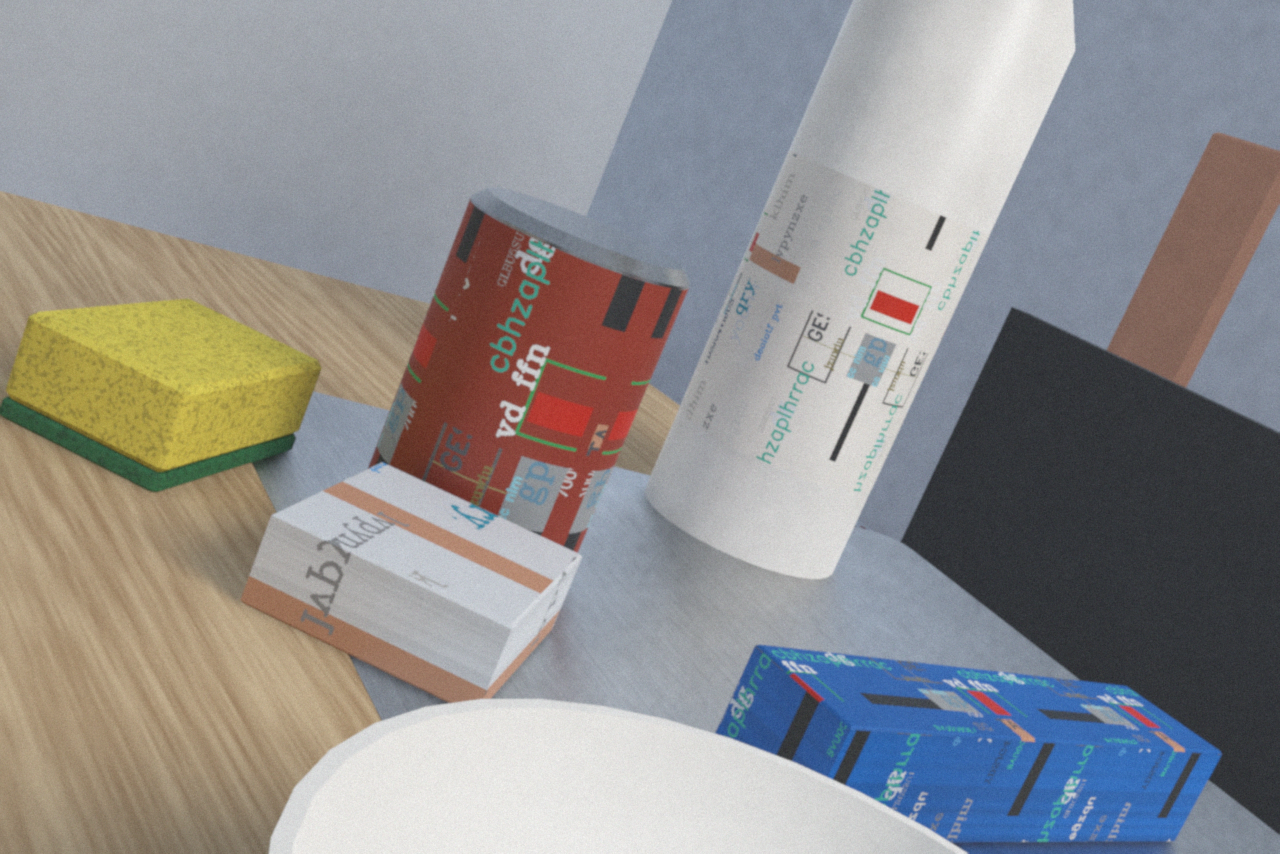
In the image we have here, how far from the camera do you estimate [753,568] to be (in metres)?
0.58

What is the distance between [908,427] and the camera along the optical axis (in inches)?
183.55

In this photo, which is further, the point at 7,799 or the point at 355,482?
the point at 355,482

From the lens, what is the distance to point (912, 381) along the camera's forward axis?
0.59m

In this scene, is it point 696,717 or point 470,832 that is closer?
point 470,832

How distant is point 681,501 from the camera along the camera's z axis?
1.954 feet

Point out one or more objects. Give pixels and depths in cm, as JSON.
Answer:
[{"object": "sponge", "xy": [158, 389], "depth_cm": 41.1}]

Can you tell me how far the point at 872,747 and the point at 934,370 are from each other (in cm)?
434.7

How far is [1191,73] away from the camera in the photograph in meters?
4.14

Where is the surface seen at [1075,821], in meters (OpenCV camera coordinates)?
(0.130, 0.118, 0.438)

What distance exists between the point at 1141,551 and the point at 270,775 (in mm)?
796

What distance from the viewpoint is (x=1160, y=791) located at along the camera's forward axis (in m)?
0.46

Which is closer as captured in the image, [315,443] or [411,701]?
[411,701]

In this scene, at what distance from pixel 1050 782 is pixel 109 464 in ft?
0.93

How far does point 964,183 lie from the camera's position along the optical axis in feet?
1.82

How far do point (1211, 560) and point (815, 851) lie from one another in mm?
743

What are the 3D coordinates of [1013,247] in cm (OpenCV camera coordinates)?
(114.2, -54.9, 447.5)

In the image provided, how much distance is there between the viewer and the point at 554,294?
0.43 meters
